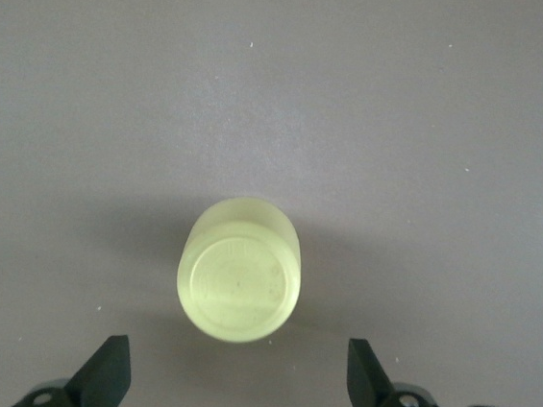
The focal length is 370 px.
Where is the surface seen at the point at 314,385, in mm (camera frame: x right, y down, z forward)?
(30, 126, 253)

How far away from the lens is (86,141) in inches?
9.51

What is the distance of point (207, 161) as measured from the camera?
0.805 feet

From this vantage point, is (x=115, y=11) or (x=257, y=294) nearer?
(x=257, y=294)

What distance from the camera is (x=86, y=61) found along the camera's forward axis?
0.24 metres

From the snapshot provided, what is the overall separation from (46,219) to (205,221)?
0.12 meters

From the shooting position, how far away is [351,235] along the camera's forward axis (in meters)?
0.25

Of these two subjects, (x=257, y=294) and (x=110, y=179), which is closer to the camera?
(x=257, y=294)

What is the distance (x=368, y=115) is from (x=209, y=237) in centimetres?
14.4

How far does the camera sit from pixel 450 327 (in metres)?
0.26

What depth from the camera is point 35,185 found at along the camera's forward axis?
0.791 ft

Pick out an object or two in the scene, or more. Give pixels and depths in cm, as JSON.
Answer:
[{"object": "yellow cup", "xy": [241, 279], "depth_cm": 16.5}]

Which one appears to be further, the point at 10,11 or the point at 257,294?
the point at 10,11

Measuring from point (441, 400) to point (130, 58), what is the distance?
1.034ft

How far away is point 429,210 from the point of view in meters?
0.25

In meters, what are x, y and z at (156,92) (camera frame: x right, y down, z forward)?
(-0.075, -0.072, 0.242)

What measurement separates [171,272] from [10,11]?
19.6cm

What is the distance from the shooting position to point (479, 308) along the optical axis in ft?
0.84
